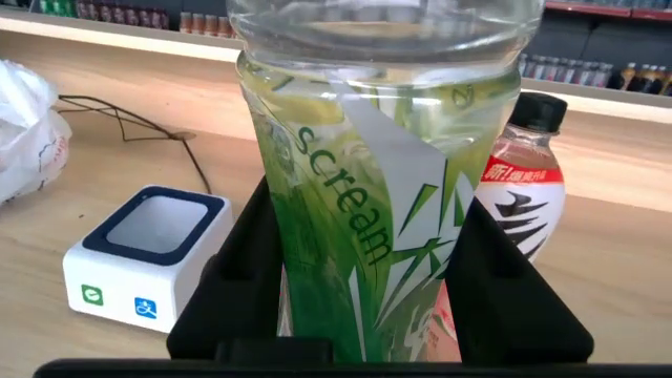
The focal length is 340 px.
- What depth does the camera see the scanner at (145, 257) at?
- 0.253 metres
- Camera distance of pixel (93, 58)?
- 0.635 metres
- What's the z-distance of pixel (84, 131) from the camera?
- 0.589 metres
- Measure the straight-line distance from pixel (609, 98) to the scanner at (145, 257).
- 0.527 metres
